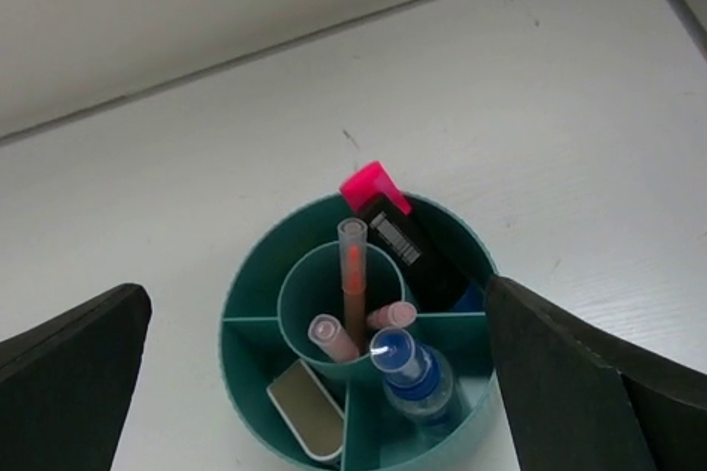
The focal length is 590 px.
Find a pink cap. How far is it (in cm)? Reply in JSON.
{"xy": [371, 183], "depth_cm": 30.2}
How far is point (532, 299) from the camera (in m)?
0.123
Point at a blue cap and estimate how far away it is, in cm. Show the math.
Location: (408, 364)
Edges: (384, 377), (427, 346)
Apparent size = √((427 - 384)² + (377 - 346)²) = 53 px
Real size ≈ 2.1 cm
Distance = focal length · real size / apparent size = 590 · 2.1 / 53 = 23.4 cm
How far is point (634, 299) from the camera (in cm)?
35.1
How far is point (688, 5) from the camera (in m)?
0.445
